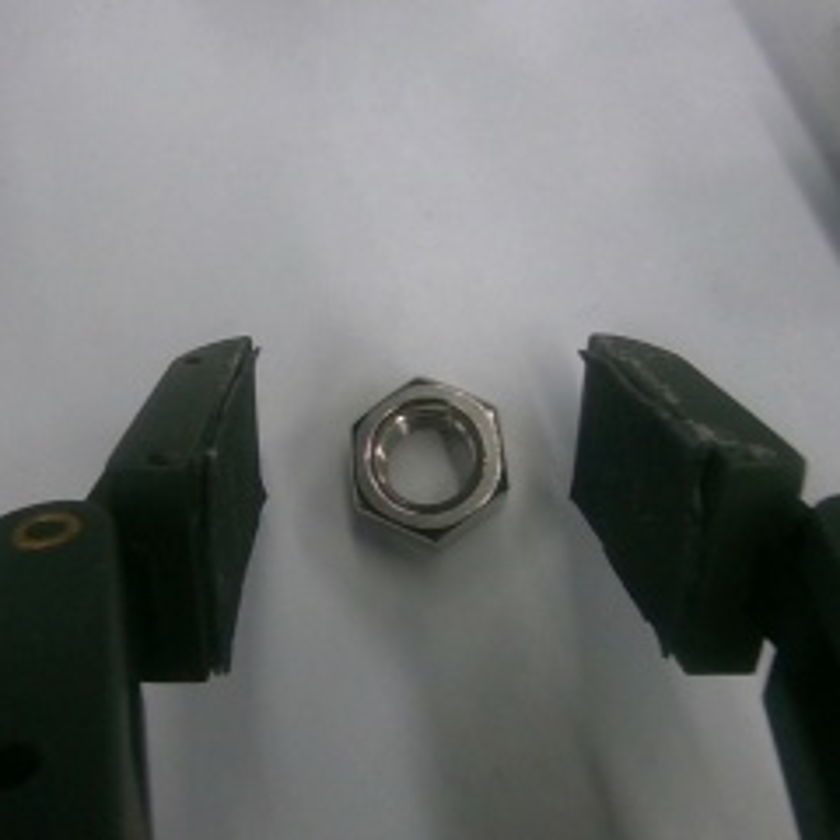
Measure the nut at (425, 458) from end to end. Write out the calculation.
Actual size ~ 2.1 cm
Edge pixels: (355, 423), (499, 495)
Size in pixels = sqrt((499 - 355)**2 + (495 - 423)**2) = 161 px
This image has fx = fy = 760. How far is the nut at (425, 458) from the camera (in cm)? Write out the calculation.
Depth = focal length * actual size / size in pixels = 760 * 2.1 / 161 = 9.9 cm
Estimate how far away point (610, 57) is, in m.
0.127
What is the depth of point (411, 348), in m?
0.119
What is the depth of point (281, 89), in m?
0.133
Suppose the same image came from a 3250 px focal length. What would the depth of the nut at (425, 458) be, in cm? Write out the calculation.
Depth = focal length * actual size / size in pixels = 3250 * 2.1 / 161 = 42.4 cm
